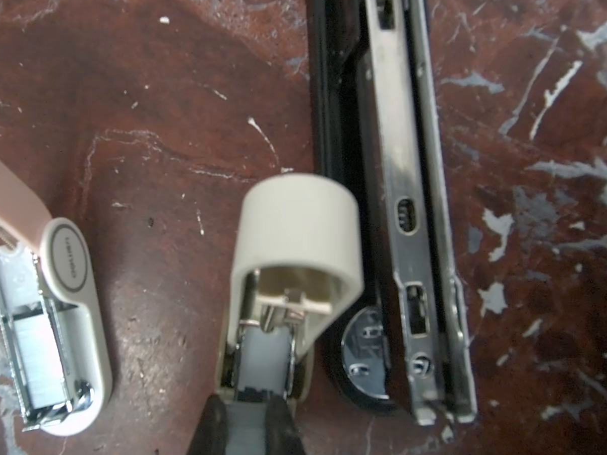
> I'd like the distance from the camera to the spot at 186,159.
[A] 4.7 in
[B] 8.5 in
A
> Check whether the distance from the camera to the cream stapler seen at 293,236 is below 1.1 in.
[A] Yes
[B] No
B
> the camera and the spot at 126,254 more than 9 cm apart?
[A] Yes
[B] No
A
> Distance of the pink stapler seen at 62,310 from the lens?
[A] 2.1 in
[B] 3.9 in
B
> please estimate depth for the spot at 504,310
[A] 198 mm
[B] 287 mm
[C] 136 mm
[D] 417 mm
C
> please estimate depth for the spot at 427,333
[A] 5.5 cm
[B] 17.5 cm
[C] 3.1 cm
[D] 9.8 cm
D
